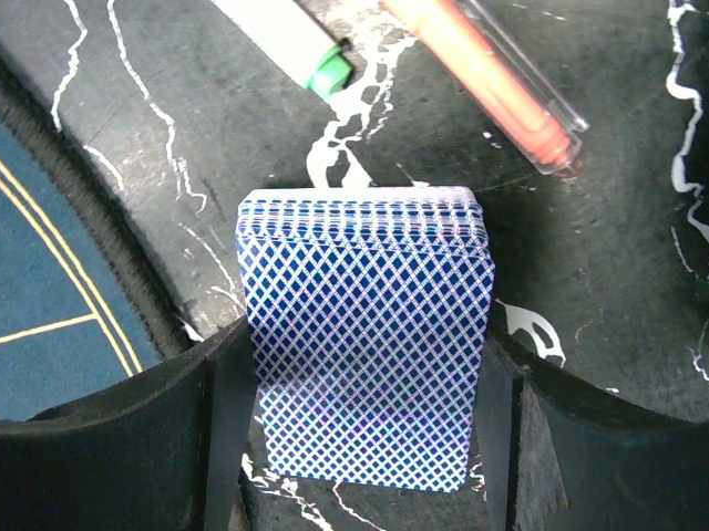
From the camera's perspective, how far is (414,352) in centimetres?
12.7

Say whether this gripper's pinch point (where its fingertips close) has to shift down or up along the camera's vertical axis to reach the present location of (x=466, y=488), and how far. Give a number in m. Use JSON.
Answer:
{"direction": "down", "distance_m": 0.068}

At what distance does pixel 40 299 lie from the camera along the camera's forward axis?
17.0 centimetres

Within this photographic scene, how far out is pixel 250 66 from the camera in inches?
4.97

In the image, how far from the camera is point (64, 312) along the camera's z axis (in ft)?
0.558

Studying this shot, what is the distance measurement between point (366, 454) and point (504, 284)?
0.220ft

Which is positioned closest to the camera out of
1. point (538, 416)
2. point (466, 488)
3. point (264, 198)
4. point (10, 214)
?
point (538, 416)

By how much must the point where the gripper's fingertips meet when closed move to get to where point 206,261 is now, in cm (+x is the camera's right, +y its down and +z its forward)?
(-5.0, -2.0, 0.7)

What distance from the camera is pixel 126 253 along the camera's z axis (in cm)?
15.6

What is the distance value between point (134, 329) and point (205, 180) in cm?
6.0

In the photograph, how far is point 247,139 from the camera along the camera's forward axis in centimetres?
13.5

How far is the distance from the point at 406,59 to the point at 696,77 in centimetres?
6.9

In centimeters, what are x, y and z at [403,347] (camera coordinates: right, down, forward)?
(1.3, 2.2, 12.6)

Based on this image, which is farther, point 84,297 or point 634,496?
point 84,297

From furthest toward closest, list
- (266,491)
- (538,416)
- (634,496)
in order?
(266,491) → (538,416) → (634,496)

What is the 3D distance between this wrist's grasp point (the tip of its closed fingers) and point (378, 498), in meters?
0.090

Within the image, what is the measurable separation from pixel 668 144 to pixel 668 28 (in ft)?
0.088

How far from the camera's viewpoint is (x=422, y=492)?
0.189 m

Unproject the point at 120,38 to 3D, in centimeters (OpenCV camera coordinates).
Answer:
(-6.1, -5.9, 12.9)

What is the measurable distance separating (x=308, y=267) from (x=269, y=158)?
0.037 m

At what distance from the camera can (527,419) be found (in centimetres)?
8.1

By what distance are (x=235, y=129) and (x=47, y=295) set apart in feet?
0.301

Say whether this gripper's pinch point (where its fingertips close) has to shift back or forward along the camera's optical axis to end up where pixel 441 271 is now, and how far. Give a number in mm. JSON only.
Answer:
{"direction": "back", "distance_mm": 35}

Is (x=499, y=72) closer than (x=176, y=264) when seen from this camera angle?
Yes

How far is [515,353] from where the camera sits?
106mm

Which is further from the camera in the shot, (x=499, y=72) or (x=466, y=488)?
(x=466, y=488)

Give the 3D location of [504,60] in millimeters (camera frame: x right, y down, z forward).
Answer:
(34, -47, 108)
